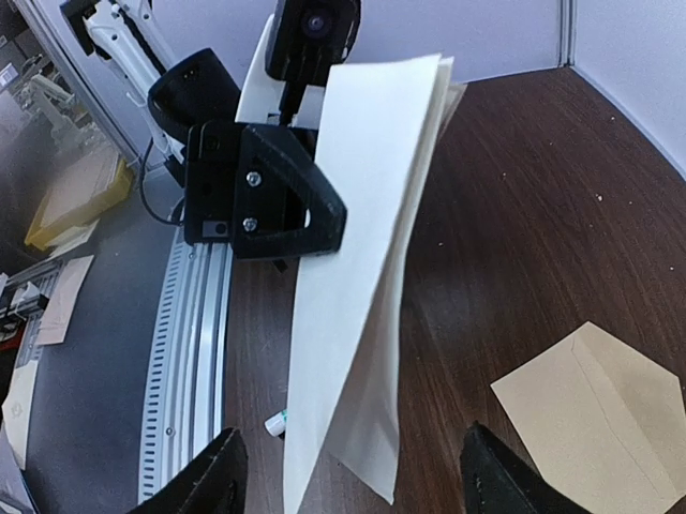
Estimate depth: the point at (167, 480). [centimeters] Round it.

34 cm or so.

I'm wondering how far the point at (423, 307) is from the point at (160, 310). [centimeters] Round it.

Roughly 38 cm in a straight line.

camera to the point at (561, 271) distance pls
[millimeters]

Somewhere near 369 mm.

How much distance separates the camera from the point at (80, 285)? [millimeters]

Around 593 mm.

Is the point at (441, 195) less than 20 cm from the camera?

No

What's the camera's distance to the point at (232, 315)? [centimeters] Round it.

Approximately 46 cm.

